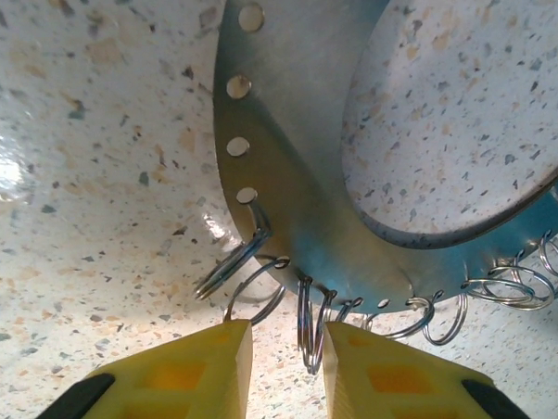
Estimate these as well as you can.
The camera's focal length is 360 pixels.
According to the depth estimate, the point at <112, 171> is 7.0 centimetres from the camera.
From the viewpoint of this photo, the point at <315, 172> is 8.3 centimetres away.
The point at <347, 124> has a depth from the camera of 8.0 centimetres.
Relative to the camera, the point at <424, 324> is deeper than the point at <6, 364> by 4.5 centimetres.
